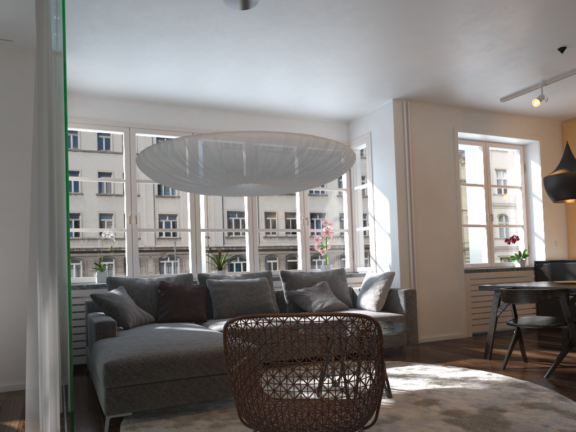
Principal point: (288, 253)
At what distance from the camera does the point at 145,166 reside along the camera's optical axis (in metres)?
3.08

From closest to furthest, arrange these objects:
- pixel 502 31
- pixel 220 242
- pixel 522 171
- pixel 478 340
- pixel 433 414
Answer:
1. pixel 433 414
2. pixel 502 31
3. pixel 478 340
4. pixel 522 171
5. pixel 220 242

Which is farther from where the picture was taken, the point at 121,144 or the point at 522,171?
the point at 121,144

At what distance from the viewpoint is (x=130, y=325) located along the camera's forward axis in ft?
13.6

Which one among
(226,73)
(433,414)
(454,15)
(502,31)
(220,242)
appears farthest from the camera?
(220,242)

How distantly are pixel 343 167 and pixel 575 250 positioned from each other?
16.3 ft

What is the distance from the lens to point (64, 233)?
2054 mm

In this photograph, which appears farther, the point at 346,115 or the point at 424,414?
the point at 346,115

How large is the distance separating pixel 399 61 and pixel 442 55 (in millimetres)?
385

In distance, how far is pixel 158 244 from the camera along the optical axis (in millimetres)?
58128

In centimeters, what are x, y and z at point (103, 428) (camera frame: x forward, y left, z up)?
(290, 108, -102)

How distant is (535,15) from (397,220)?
240 centimetres

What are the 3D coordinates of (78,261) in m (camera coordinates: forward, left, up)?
(57.51, 24.22, -0.91)

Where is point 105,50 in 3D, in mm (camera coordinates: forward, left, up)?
(4191, 1538, 1711)

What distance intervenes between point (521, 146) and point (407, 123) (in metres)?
2.14

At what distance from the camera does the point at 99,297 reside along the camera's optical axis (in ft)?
13.7

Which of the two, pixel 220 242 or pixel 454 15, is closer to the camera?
pixel 454 15

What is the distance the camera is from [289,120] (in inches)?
243

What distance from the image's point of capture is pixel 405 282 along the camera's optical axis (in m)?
5.63

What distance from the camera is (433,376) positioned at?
12.8 feet

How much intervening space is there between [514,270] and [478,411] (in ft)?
12.8

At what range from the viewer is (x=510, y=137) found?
6.42m

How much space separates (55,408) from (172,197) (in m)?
57.7
